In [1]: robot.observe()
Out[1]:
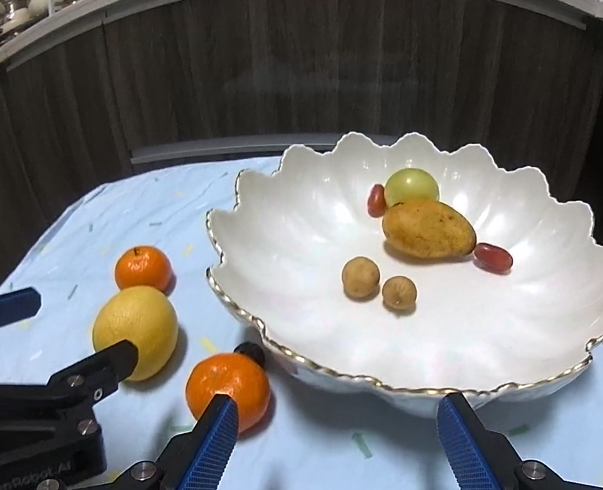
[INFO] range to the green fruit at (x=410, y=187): 11.5in
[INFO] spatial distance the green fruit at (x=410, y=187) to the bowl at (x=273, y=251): 5.0in
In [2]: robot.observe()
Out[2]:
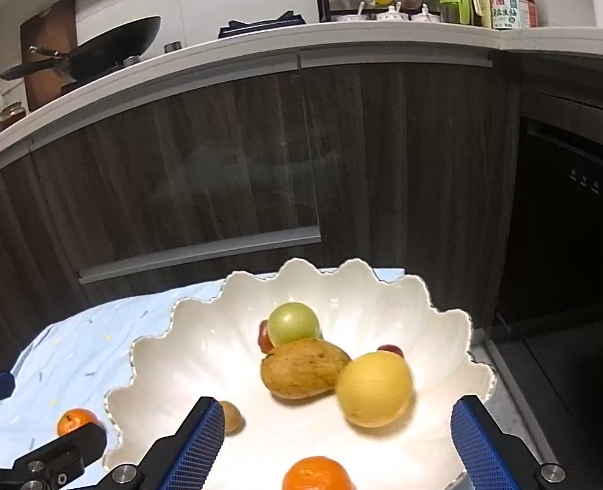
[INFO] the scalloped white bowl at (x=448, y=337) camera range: 9.9in
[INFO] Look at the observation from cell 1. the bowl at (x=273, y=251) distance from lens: 10.6in
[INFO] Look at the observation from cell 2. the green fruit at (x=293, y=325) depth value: 12.2in
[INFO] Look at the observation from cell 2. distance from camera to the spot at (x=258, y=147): 25.4in
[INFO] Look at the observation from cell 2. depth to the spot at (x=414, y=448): 8.4in
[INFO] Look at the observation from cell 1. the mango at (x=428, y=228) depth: 10.1in
